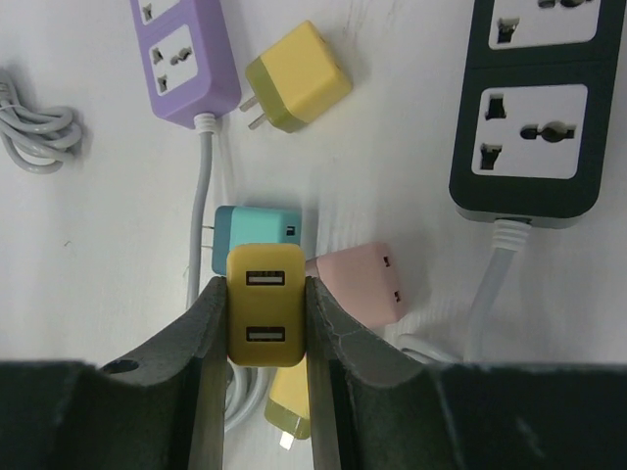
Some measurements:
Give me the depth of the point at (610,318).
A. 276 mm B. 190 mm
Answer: B
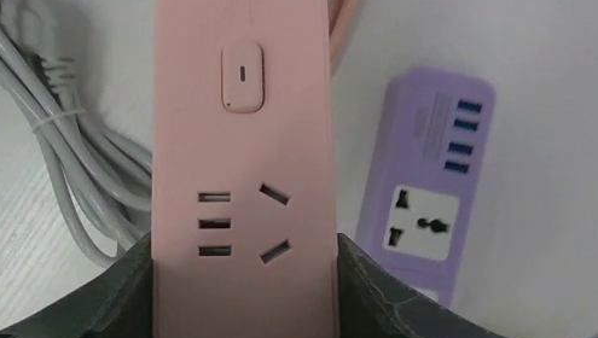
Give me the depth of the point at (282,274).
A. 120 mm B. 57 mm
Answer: A
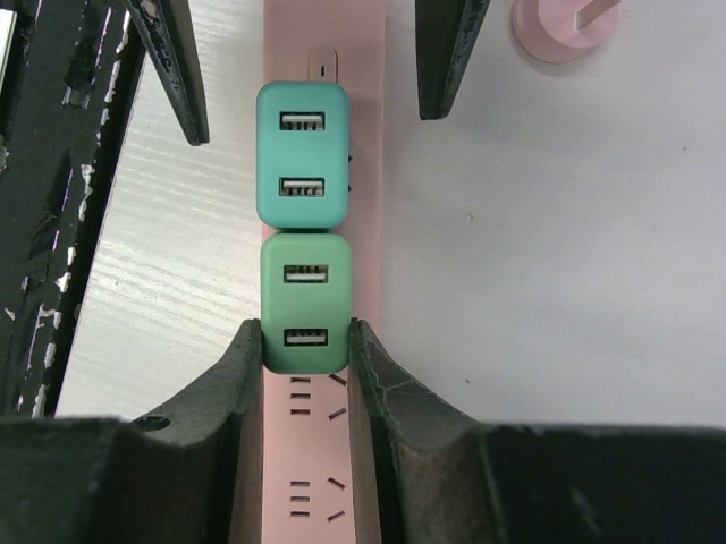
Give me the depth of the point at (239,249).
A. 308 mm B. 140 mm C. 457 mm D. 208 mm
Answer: D
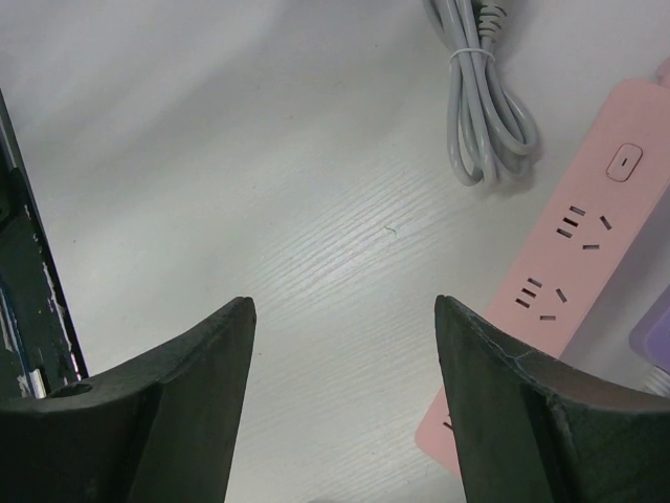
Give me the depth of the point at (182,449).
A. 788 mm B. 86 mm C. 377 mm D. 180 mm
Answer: B
